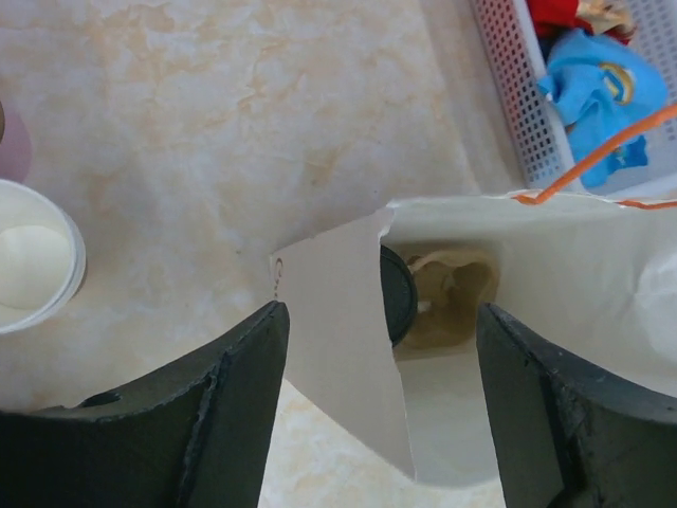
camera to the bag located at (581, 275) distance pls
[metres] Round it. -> About 0.32 m.
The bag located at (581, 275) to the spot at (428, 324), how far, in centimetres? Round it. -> About 16 cm.
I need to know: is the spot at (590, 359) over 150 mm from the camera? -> Yes.
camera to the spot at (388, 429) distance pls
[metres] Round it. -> About 0.19 m.
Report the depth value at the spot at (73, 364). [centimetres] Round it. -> About 38 cm.
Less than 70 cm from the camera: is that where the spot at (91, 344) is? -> Yes.
